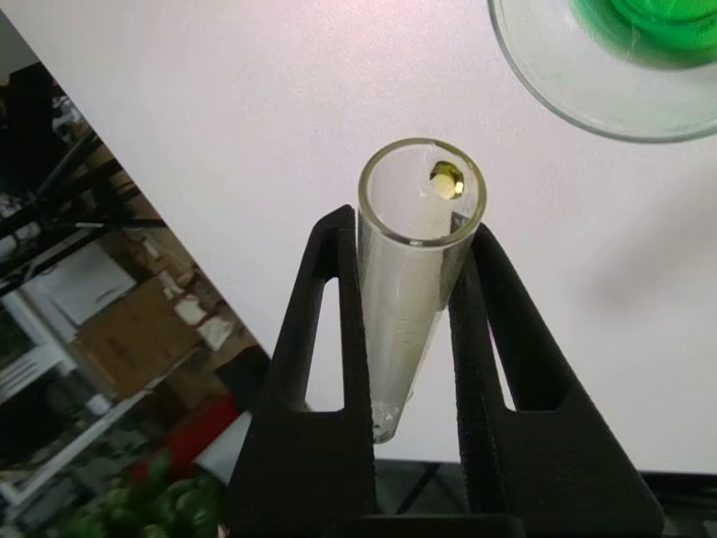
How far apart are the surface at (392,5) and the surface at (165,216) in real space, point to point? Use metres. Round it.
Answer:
0.3
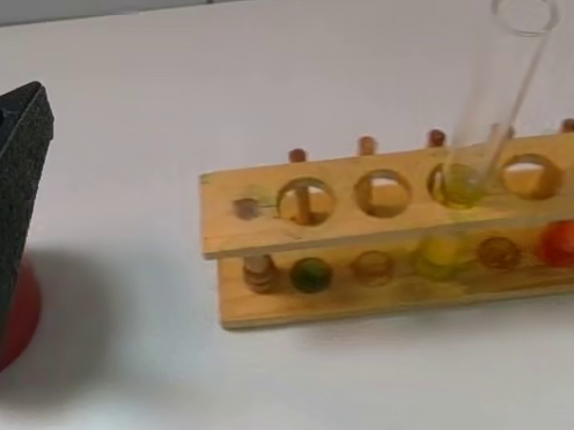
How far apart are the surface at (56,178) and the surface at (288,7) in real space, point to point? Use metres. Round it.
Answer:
0.2
